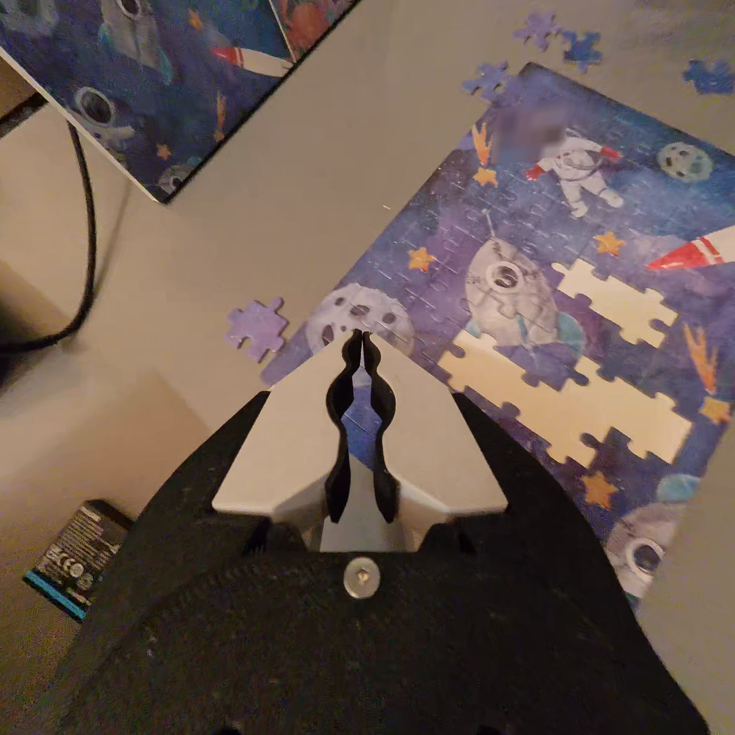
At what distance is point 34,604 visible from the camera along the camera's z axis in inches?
5.98

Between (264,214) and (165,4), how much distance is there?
0.111 meters

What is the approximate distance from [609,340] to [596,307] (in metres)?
0.021

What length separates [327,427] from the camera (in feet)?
0.275

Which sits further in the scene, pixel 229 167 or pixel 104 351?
pixel 229 167

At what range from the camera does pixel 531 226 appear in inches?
7.65

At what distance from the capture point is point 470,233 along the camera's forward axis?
194 mm

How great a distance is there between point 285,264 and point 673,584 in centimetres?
26.1

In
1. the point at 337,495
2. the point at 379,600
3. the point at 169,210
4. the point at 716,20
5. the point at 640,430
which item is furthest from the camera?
the point at 716,20

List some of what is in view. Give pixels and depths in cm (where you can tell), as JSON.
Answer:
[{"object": "space-themed jigsaw puzzle", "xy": [516, 222], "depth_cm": 19.5}, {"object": "black cable", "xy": [93, 239]}, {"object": "small black pack", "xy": [75, 556], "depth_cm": 14.6}]

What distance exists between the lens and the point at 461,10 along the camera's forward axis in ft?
0.796

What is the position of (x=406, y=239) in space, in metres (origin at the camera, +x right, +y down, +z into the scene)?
(0.025, -0.081, 0.195)

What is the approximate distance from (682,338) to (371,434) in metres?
0.183

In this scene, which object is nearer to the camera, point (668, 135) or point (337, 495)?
point (337, 495)

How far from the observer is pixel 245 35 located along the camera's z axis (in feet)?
0.659

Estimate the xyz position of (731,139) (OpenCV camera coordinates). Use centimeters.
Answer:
(24.1, -15.1, 20.4)

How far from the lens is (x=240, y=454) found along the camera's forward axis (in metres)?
0.076

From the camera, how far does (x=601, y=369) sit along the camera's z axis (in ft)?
0.559
